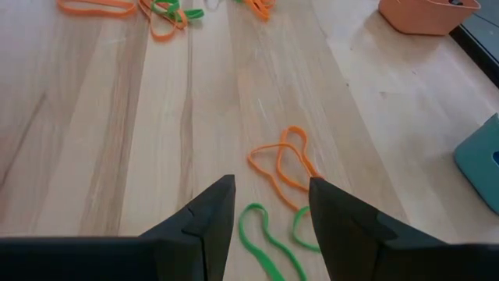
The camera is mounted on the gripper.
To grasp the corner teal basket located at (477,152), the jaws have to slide right.
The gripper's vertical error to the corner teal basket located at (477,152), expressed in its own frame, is 0.04 meters down.
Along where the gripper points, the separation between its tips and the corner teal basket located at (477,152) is 0.14 meters.
